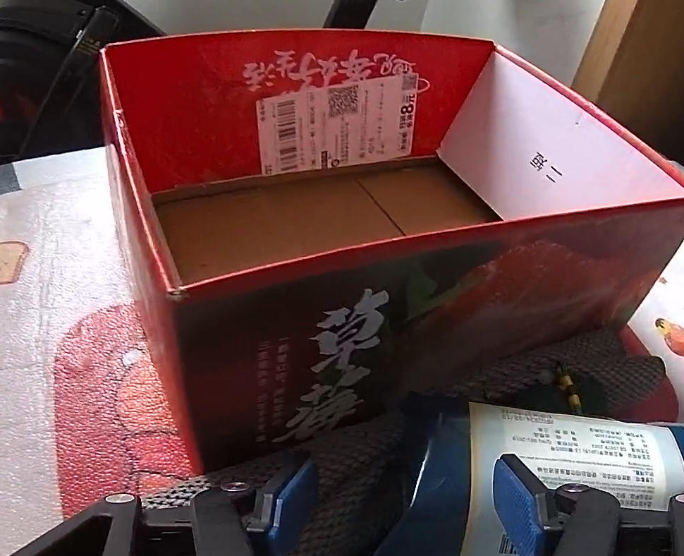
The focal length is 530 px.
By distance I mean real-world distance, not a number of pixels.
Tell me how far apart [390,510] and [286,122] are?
27.4 cm

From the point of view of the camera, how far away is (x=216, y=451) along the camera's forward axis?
0.200 meters

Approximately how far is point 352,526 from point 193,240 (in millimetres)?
219

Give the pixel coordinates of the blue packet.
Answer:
(561, 464)

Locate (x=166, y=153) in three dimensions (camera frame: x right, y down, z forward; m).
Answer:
(-0.121, -0.087, 0.344)

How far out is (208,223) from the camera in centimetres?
35.9

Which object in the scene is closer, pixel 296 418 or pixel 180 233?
pixel 296 418

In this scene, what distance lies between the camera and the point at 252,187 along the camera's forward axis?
394mm

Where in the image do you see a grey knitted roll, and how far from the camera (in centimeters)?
(343, 464), 21.0 centimeters

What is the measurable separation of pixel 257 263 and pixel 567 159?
0.757 ft

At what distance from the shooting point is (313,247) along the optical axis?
35.7cm

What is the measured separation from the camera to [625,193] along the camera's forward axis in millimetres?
316

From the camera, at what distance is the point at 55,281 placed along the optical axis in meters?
0.311

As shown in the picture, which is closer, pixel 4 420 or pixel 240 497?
pixel 240 497

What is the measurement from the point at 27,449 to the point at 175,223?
18.3 cm

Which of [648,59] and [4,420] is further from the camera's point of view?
[648,59]

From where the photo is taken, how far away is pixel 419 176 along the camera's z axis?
442mm

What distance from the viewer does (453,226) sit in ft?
1.314

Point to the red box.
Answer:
(413, 316)

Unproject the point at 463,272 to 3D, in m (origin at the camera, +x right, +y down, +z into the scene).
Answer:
(0.045, -0.003, 0.193)
